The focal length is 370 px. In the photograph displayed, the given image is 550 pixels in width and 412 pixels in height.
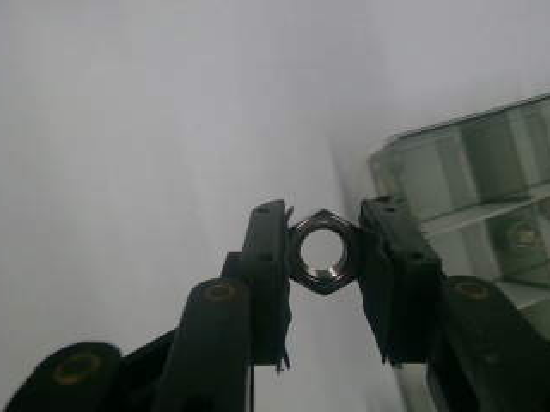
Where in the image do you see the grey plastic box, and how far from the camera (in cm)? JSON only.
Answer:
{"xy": [530, 213], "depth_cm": 20.4}

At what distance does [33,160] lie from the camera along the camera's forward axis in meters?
0.20

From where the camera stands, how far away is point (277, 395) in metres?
0.21

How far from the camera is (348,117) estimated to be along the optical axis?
218 millimetres

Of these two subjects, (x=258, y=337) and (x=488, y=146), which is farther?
(x=488, y=146)

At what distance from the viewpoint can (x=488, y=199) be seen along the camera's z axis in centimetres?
22.1

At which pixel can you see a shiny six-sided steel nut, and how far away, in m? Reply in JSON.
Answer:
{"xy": [318, 253], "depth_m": 0.211}

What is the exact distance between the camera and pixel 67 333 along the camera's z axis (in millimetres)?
194

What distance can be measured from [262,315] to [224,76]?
0.17 metres

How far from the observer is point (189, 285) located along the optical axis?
203 millimetres

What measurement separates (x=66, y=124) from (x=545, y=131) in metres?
0.28

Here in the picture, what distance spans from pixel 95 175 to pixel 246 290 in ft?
0.52

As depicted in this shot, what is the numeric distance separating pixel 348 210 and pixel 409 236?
134mm

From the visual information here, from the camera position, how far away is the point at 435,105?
0.23m

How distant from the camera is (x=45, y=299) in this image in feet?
0.63

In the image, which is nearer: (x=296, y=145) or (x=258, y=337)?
(x=258, y=337)

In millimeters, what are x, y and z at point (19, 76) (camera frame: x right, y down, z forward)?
(-131, -67, 196)

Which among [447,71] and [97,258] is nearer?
[97,258]

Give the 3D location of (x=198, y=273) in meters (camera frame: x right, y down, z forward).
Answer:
(-0.041, 0.037, 0.204)
